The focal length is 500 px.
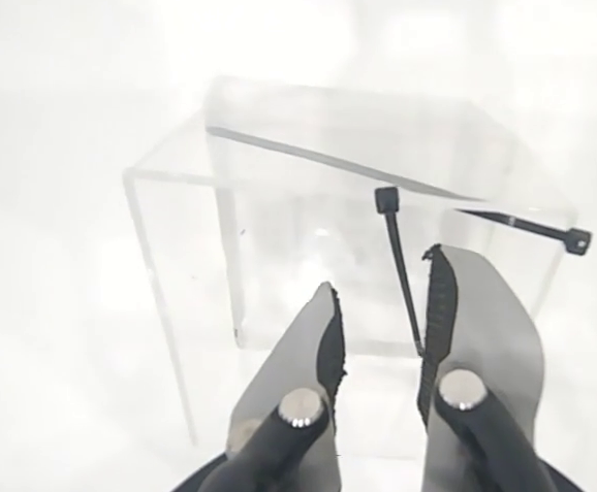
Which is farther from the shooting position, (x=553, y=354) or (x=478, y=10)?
(x=553, y=354)

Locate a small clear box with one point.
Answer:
(166, 270)

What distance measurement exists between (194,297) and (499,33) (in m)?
0.123

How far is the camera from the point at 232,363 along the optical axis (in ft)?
0.608

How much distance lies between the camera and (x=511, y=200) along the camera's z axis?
0.130 m

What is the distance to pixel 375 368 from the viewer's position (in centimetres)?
17.6

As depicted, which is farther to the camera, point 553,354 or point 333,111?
point 553,354

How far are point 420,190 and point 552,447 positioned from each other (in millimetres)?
144

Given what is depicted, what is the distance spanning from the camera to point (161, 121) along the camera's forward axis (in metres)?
0.138

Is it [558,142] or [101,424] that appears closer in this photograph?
[558,142]

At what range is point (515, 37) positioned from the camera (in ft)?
0.362

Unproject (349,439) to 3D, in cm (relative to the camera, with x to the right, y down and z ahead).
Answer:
(2.5, 8.8, 20.2)

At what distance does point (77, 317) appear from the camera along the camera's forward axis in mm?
183

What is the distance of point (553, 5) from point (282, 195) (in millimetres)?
84

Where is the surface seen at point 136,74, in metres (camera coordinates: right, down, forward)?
(-0.038, -0.042, 0.133)

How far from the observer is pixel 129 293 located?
0.173 metres

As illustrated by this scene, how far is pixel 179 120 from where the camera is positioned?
0.137 meters

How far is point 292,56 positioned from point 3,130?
83 mm
